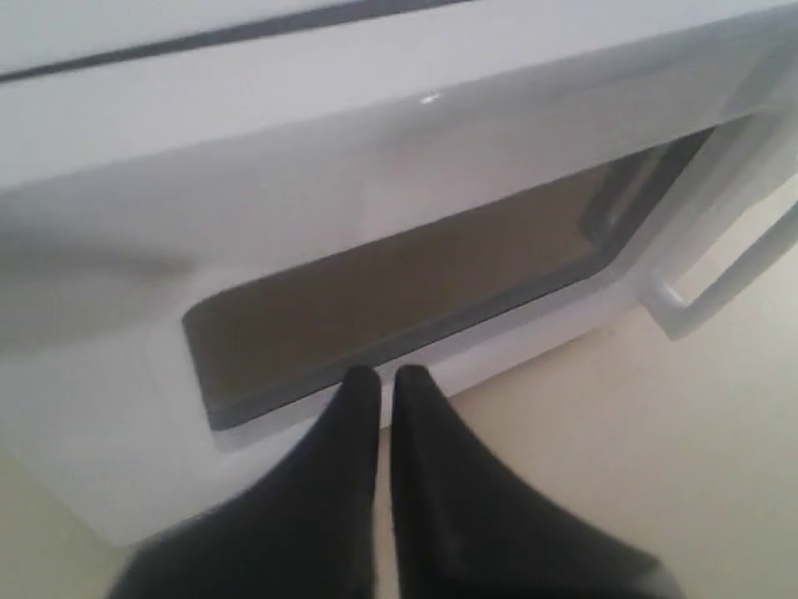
Distance from the fingertips to the handle: 28.1 cm.
Centering the tool tip on the microwave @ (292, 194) calls for a sideways translation of 2.6 cm left.
In camera coordinates, the microwave has a depth of 14.3 cm.
In the eye-in-hand camera, the up/down gap between the gripper's aim and the microwave is 3.9 cm up.
